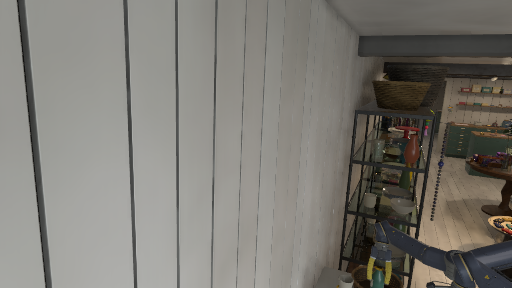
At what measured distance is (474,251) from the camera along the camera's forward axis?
1.311m

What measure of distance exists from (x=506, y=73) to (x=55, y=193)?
5133 mm

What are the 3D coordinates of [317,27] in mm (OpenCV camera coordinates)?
(222, -420, 1163)

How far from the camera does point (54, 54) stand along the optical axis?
313mm

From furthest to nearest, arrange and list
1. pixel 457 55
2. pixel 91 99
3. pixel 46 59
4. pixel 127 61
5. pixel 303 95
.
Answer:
1. pixel 457 55
2. pixel 303 95
3. pixel 127 61
4. pixel 91 99
5. pixel 46 59

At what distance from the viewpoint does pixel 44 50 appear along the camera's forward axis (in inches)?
11.97

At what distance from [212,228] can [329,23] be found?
102.4 centimetres

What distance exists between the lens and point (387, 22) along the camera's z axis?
160.6cm

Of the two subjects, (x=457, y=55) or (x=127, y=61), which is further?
(x=457, y=55)

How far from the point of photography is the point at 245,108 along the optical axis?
0.709 m

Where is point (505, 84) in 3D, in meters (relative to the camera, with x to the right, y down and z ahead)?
(6.513, -1.553, 8.416)

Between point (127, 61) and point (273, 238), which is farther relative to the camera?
point (273, 238)

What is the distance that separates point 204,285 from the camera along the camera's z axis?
2.098ft

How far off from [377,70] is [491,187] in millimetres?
4366

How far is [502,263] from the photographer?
1281 millimetres

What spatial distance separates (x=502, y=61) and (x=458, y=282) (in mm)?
3631

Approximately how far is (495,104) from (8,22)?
10.635 m

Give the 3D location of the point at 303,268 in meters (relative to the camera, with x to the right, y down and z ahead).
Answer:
(0.212, 0.556, 1.438)

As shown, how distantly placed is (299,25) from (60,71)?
789 mm

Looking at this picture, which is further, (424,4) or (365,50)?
(365,50)

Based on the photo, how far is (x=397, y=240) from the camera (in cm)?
148.4

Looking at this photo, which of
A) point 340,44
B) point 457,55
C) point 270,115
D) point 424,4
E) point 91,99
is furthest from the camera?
point 457,55

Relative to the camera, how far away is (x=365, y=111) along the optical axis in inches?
83.45
